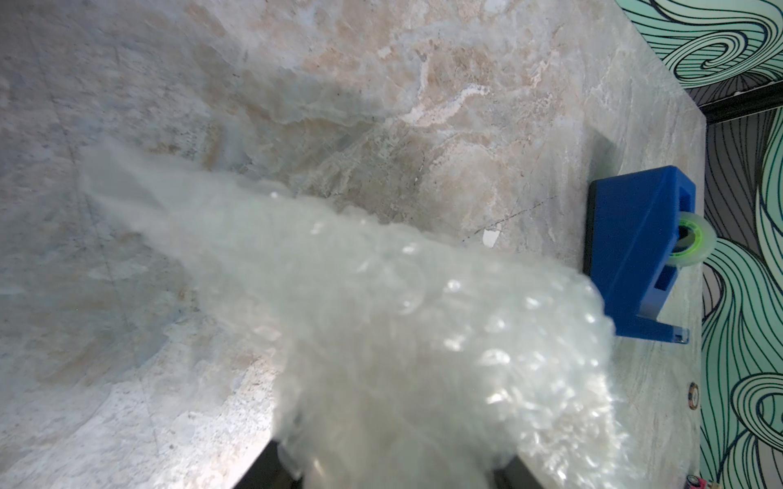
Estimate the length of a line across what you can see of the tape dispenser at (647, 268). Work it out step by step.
True size ~ 14.8 cm
Edges: (642, 339), (655, 169)
Apparent size = sqrt((655 - 642)**2 + (339 - 169)**2) = 170 px
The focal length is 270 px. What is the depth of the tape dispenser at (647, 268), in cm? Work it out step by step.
Distance from the camera = focal length * true size / apparent size = 270 * 14.8 / 170 = 23.5 cm
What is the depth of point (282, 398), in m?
0.139
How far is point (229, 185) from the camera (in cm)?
13.2
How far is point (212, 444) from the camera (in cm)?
12.5
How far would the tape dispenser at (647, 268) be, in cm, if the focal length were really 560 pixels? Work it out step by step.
Distance from the camera = focal length * true size / apparent size = 560 * 14.8 / 170 = 48.8 cm
